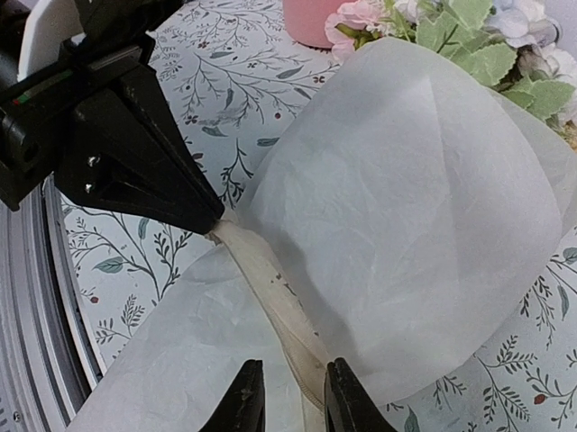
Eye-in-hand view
The lateral move that lines the hand up with the pink vase is 1.7 centimeters to the right.
Getting the fingertips onto the paper at 406,204 requires moving 5.5 centimeters to the right, 3.1 centimeters up and 6.7 centimeters forward.
The forward distance from the fingertips along the approach axis to the pink vase is 29.9 centimeters.
